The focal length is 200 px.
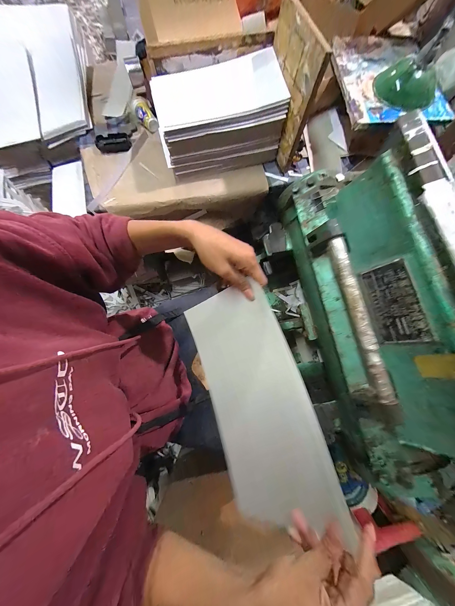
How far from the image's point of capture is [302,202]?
0.531 meters

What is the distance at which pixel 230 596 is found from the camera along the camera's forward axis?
8.73 inches

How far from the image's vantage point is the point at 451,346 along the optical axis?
0.364 metres

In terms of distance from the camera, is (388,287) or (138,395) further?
(388,287)

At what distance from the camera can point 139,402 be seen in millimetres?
370

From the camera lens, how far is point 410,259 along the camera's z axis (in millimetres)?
403

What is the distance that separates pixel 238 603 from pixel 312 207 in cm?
68.9

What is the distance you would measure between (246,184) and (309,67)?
0.291 meters

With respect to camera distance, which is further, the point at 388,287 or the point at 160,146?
the point at 160,146

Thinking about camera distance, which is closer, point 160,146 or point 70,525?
point 70,525

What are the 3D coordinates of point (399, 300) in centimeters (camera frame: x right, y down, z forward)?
(37.8, -0.6, 42.8)

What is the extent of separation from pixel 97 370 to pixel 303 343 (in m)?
0.832

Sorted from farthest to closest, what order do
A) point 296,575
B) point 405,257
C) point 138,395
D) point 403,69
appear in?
point 403,69 > point 405,257 > point 138,395 > point 296,575

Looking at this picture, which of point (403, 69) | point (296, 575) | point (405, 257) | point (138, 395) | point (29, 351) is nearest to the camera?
point (29, 351)

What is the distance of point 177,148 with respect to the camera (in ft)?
1.916

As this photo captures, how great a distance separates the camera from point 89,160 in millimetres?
687

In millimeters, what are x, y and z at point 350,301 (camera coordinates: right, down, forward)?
(252, -4, 400)

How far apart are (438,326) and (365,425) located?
0.844ft

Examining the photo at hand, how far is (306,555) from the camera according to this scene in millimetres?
223

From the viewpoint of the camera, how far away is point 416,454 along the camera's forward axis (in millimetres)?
452

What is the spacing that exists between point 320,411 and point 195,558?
0.430 metres

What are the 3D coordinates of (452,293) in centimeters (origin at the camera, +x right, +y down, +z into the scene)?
(41.4, -1.7, 35.9)

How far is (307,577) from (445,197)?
0.583 metres
